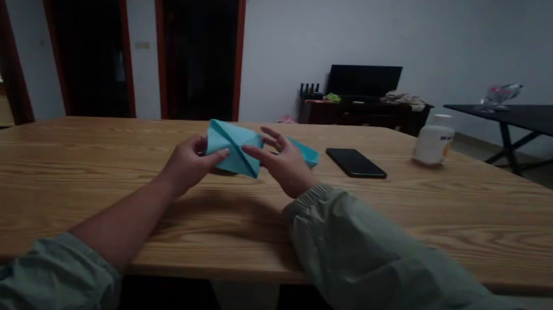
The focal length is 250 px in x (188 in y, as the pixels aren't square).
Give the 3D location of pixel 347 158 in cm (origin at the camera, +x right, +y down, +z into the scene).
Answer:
(16.2, 0.6, 66.3)

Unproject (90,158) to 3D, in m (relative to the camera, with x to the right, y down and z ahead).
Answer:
(-0.426, 0.016, 0.522)

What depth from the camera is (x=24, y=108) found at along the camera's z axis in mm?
1981

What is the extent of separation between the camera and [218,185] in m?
0.465

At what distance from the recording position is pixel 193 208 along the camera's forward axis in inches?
15.87

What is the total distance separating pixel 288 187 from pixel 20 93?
2.938m

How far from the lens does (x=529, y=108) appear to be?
174.8 cm

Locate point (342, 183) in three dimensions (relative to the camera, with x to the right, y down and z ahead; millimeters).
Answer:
(121, 68, 546)

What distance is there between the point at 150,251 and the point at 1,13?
2.815m

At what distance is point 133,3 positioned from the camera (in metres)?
1.884

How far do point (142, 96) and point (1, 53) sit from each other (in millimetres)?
1259

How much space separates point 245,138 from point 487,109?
2.053 metres

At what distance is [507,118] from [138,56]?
2.925 metres

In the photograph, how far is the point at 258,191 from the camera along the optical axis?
46.0cm

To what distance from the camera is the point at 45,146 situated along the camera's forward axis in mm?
562

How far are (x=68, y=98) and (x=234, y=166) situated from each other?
120.37 inches

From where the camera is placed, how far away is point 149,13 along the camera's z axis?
1.969 metres

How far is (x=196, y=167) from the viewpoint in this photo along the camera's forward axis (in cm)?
34.6
